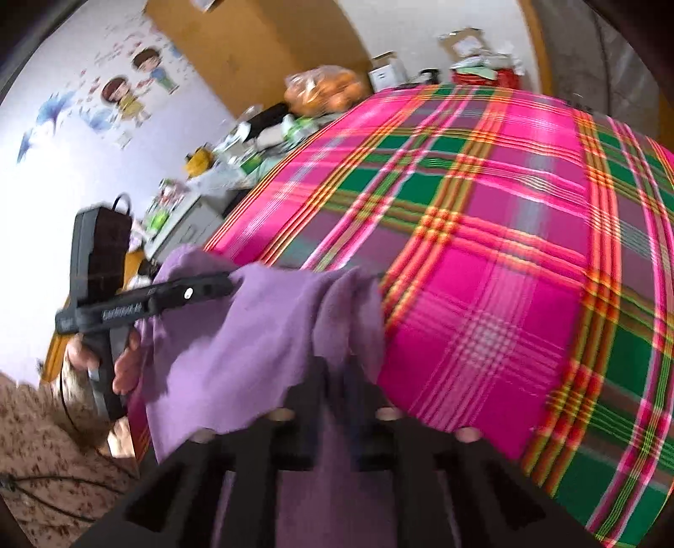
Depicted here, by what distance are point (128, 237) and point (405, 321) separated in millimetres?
281

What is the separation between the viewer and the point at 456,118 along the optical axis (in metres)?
0.24

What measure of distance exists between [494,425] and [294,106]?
1.12m

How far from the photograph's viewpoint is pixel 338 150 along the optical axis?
1.024ft

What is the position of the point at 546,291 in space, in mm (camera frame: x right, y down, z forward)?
(125, -3, 114)

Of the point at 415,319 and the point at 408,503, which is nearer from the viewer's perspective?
the point at 408,503

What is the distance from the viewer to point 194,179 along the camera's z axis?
1.25m

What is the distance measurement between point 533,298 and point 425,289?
7.0cm

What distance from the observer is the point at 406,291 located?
0.528ft

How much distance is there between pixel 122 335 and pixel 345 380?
0.21 meters

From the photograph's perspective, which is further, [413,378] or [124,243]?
[124,243]

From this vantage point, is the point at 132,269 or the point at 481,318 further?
the point at 132,269

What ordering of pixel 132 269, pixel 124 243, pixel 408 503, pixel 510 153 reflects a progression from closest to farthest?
pixel 408 503 → pixel 510 153 → pixel 124 243 → pixel 132 269

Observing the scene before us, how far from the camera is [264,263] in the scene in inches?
9.83

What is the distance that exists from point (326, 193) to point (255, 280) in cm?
12.9

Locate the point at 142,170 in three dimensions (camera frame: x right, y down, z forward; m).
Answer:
(-1.176, -0.768, 1.123)

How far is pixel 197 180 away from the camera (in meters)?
1.24

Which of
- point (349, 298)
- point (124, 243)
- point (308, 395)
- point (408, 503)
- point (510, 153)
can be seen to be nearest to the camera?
point (408, 503)

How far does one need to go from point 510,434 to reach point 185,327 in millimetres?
287

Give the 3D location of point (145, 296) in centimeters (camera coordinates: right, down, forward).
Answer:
(-13.6, 0.0, 15.1)

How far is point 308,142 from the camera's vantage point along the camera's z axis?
38.4 cm

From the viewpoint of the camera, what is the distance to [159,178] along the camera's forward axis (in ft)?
4.01

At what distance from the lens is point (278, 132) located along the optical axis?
0.83 m
